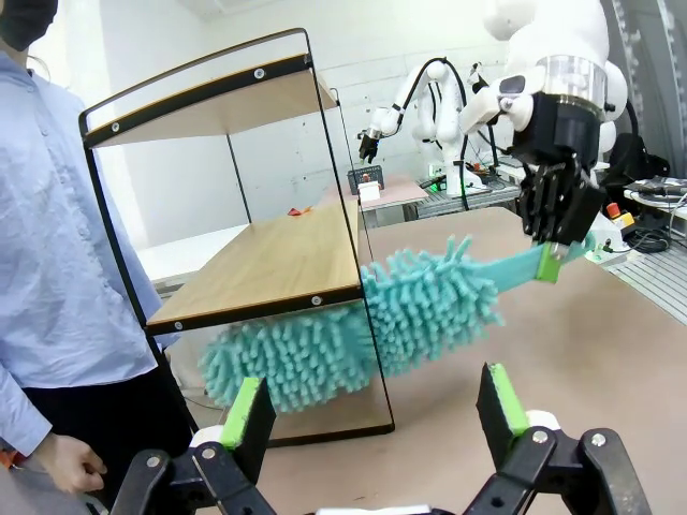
1. Seen from the camera, which is farther off, point x=436, y=277 or the shelf at x=269, y=263? Reply in plain English.
The shelf at x=269, y=263, by depth.
2. What's the camera depth reading for point x=576, y=451 (cm)? A rough figure will do. Reply in plain English.
Maybe 9 cm.
3. Find the depth of point x=441, y=32. (in cm) A rough figure will do. Reply in plain English.
307 cm or so.
4. camera to point x=627, y=372 distance pls
(in cm) A rough figure will do. Reply in plain English.
That's 33 cm.
